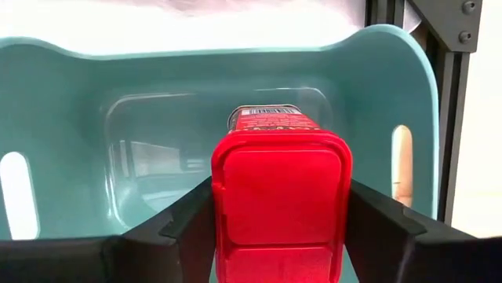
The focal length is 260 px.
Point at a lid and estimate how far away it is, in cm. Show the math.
Position in the image: (228, 220)
Opposite edges: (216, 205), (346, 205)
Apparent span = 346 - 216 = 130 px
Real span ≈ 4.3 cm
Depth = focal length · real span / apparent span = 260 · 4.3 / 130 = 8.6 cm
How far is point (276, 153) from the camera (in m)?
0.08
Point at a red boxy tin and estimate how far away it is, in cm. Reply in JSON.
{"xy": [281, 196], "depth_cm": 8.5}
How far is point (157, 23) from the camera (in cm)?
18.1
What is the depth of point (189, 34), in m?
0.18
